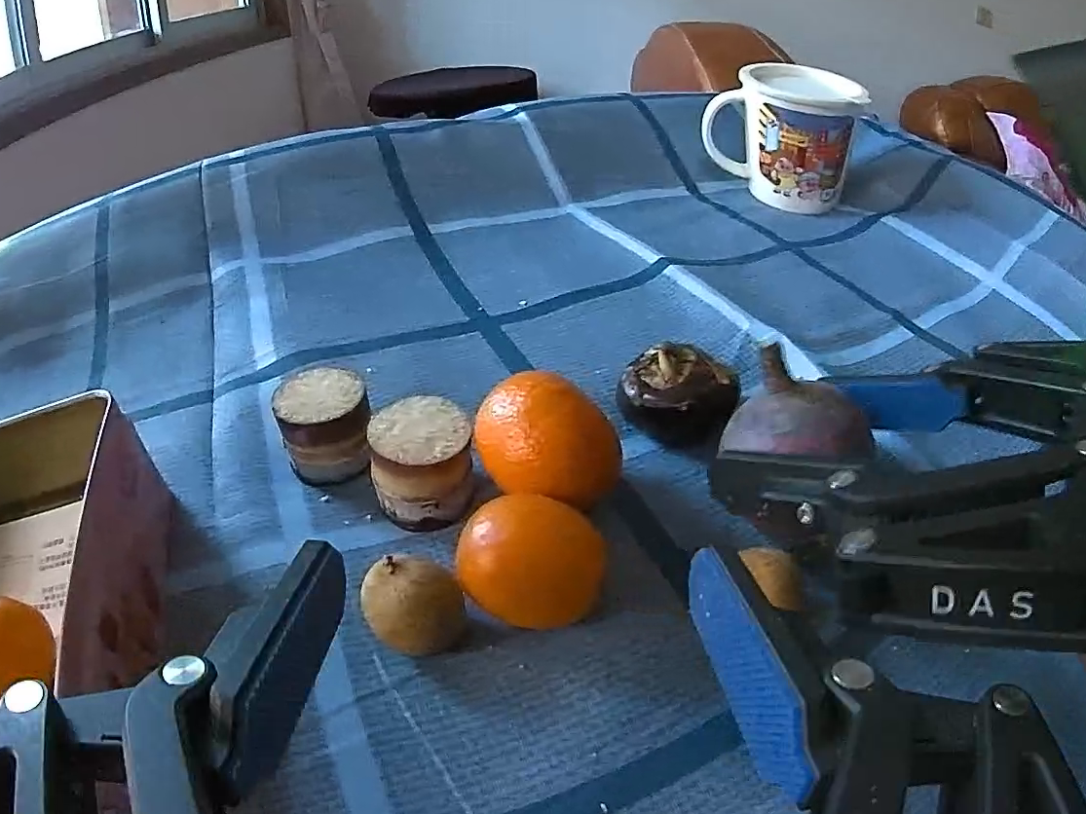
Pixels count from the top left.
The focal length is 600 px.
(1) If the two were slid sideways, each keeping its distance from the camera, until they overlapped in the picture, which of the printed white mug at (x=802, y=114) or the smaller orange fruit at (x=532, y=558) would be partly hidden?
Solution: the printed white mug
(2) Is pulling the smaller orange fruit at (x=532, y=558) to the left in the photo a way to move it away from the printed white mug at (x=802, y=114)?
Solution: yes
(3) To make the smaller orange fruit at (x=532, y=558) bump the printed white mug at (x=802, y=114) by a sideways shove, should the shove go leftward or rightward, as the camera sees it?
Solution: rightward
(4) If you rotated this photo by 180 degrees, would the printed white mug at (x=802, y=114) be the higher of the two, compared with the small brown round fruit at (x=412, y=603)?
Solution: no
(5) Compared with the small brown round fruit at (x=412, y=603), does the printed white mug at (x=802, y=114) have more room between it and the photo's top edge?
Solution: no
